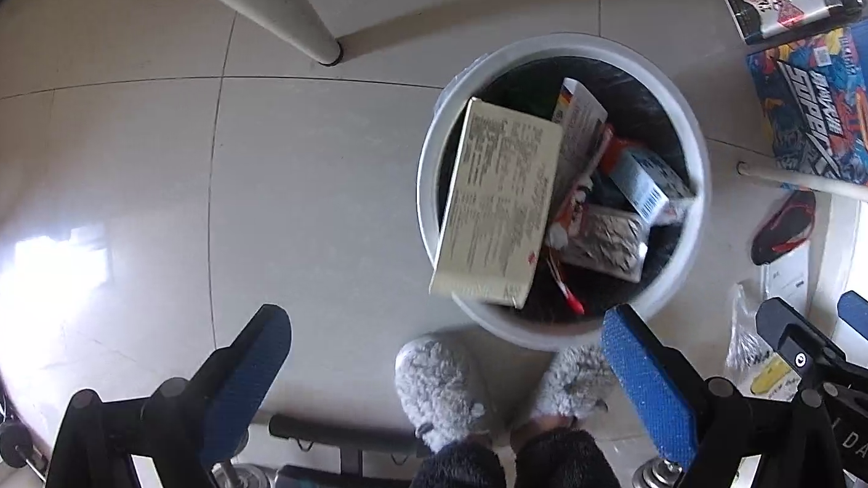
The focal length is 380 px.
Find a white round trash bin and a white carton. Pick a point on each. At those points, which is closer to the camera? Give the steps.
White round trash bin: at (521, 77), depth ≈ 30.1 cm
White carton: at (494, 221), depth ≈ 26.5 cm
Depths: 26.5 < 30.1
Answer: white carton
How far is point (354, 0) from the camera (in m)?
0.53
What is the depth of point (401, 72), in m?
0.54
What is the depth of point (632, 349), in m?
0.10
